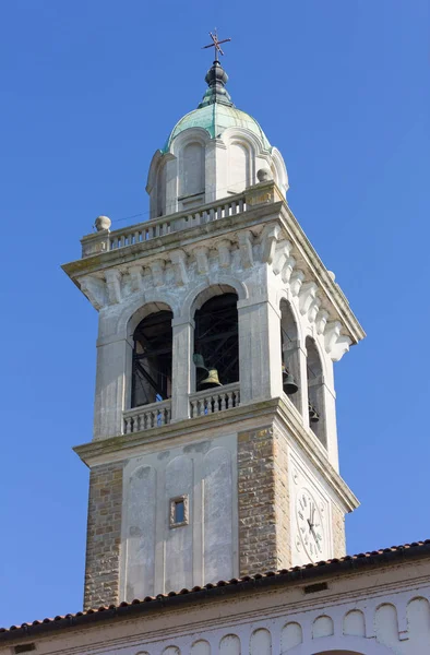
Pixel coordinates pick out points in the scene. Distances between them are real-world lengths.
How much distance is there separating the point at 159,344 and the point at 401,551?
17439mm

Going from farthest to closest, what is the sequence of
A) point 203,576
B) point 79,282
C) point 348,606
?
point 79,282 > point 203,576 > point 348,606

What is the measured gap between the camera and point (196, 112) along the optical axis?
141 ft

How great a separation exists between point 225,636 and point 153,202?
19.9 metres

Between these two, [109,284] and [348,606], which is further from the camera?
[109,284]

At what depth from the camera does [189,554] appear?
33.9 meters

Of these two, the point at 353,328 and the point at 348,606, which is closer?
the point at 348,606

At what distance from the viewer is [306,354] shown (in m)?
39.0

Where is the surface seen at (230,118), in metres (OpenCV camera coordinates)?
(0.42, -5.50, 42.22)

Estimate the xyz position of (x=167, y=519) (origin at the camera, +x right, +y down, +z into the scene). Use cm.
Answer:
(-103, 415, 3475)

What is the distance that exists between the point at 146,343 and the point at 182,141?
5.73 metres

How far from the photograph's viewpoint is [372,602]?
23078 mm

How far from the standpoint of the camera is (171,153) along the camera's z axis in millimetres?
41562

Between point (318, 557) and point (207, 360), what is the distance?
5.45 m

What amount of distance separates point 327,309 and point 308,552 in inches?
297

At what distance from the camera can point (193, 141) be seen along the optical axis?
137 ft

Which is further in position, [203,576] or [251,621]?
[203,576]

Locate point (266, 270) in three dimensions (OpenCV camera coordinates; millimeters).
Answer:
(1206, -1332, 37281)

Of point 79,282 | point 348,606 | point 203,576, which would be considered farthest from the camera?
point 79,282

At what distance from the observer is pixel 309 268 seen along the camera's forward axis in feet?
127

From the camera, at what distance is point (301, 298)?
39.2 meters

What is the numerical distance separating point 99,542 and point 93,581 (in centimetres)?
99

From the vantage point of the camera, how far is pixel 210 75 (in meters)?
45.3
